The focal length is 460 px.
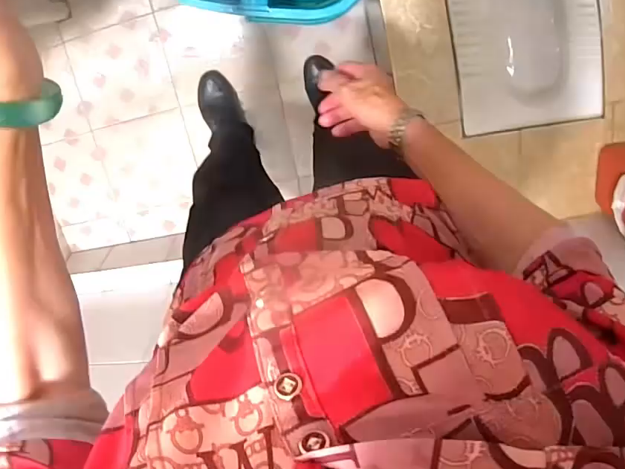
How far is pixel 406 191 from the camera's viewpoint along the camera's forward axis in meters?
0.411

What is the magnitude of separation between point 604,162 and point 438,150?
0.924 m

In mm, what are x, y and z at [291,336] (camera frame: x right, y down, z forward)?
(-9, 47, 209)

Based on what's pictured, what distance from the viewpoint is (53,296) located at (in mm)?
243

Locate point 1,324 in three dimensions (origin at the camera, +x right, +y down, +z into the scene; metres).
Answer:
(-0.177, 0.055, 0.216)

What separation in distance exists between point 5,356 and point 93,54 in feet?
3.284

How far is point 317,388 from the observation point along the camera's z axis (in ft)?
0.630

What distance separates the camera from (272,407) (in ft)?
0.613

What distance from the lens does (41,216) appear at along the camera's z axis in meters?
0.234

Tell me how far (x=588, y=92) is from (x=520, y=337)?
1.066m

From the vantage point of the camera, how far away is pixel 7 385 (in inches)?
8.59

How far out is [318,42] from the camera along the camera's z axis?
3.356 ft

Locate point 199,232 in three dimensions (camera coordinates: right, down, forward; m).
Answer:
(-0.150, -0.002, 0.596)

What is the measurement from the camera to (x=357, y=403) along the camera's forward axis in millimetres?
184

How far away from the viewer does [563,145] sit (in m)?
1.017
